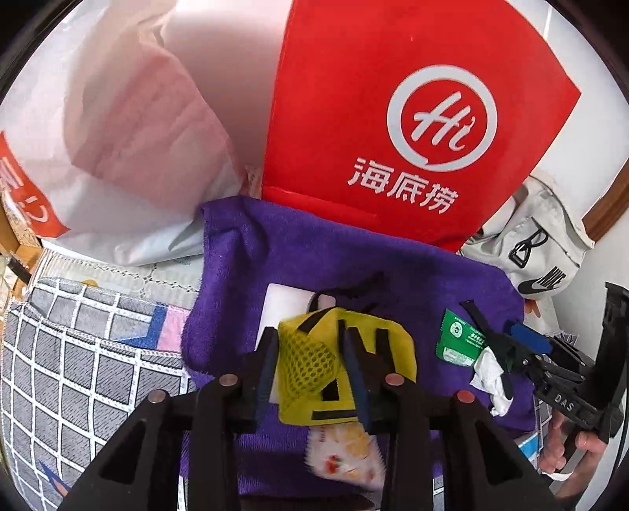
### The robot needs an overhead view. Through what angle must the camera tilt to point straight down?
34°.

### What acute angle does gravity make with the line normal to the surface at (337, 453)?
19°.

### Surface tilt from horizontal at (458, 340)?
8°.

